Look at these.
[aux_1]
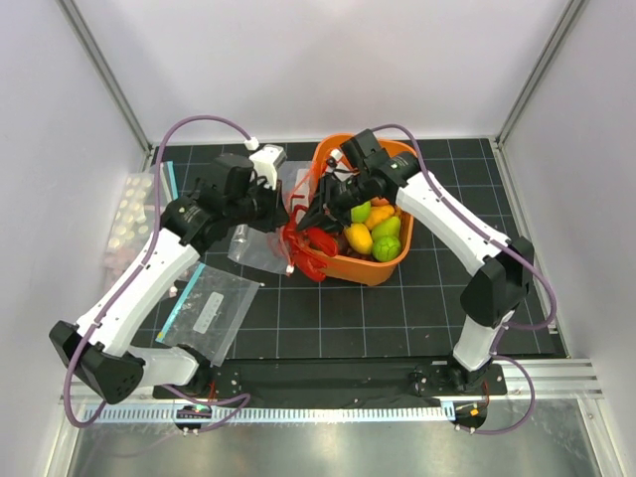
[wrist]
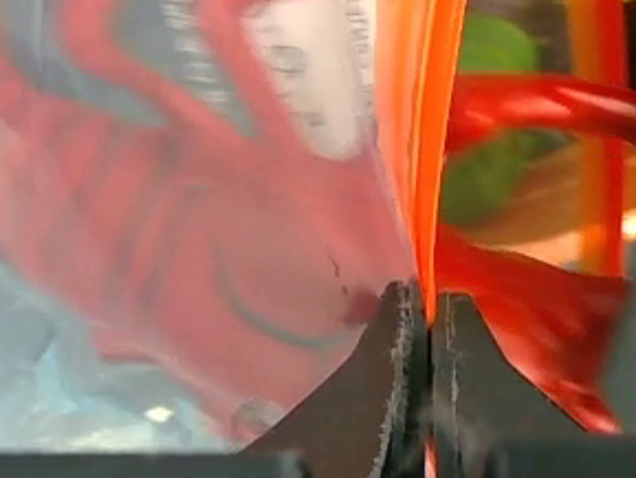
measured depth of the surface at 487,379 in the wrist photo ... 9.7 centimetres
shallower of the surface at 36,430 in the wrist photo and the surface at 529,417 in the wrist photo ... the surface at 529,417 in the wrist photo
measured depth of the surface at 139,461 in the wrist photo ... 3.6 centimetres
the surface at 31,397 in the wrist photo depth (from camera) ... 40.5 centimetres
